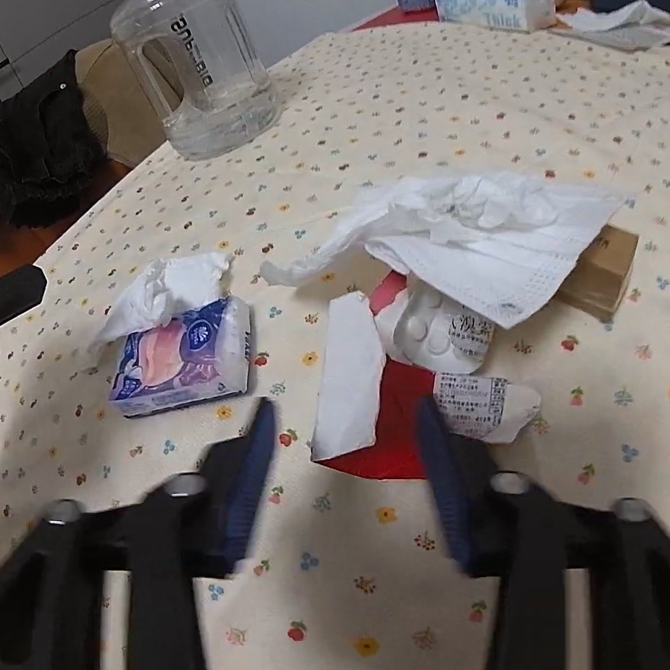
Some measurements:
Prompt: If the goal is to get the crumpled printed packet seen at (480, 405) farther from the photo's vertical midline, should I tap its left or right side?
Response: left

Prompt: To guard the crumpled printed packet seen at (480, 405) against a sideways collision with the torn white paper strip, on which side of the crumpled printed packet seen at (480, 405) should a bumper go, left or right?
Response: left

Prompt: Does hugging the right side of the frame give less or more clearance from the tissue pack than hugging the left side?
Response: more

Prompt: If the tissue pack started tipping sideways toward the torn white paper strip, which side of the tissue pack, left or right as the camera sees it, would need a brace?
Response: right

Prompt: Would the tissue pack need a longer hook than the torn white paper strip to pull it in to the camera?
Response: yes

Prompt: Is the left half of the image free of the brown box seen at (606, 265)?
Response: yes

